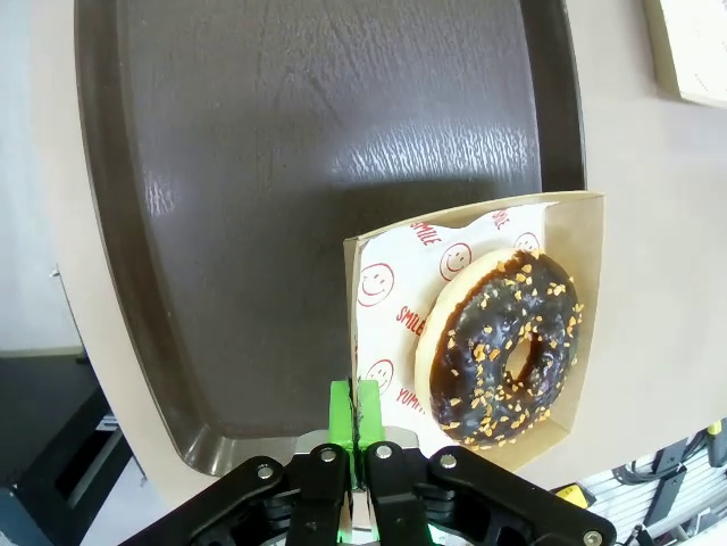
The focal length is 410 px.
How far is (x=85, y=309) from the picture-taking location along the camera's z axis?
10.03 inches

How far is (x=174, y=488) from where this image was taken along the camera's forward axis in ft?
1.005

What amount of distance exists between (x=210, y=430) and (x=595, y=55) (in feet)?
1.254

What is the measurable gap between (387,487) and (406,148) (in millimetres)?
185

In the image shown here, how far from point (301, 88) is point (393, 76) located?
2.06 inches

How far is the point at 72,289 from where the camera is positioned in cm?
25.0

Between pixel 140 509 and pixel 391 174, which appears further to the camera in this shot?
pixel 140 509

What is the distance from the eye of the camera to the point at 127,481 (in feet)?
4.155

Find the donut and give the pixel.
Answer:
(506, 342)

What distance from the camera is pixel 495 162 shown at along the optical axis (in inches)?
9.03

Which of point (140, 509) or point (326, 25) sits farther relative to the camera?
point (140, 509)

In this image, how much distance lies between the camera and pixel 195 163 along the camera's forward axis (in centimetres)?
22.4

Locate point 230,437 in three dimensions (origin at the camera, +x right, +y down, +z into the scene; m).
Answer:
(-0.101, 0.121, 0.286)

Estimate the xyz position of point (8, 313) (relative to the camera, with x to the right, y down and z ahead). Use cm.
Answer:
(-129.5, 13.0, 109.3)

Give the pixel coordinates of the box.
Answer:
[381,256]

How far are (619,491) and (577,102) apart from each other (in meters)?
0.668

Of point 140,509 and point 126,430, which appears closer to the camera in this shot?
point 126,430

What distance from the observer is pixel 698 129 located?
225 millimetres

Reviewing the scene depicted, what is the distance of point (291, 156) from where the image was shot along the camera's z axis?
22.5cm
